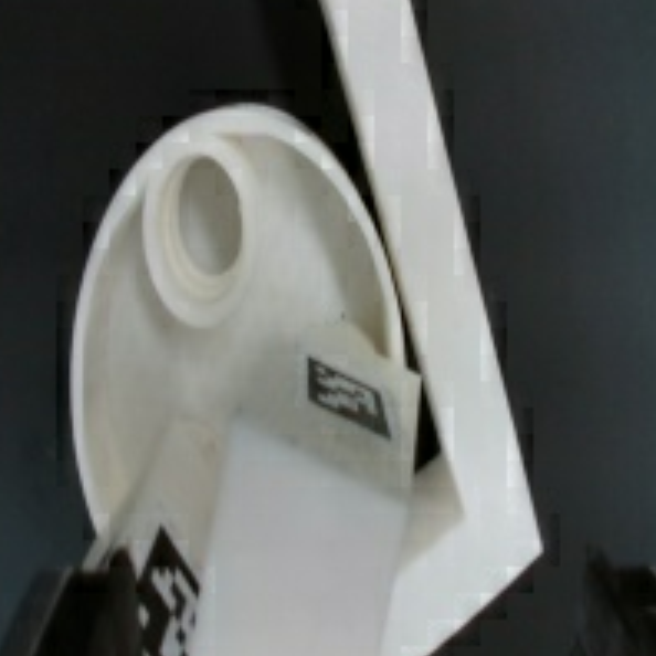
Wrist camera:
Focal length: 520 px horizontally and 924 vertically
Taking depth into account, the point at column 329, row 551 and the point at column 4, row 246 are 5.5 inches apart.
The distance from the camera to the point at column 51, row 240 is 7.0 inches.
The picture puts the point at column 44, row 329 at a depth of 7.1 inches.
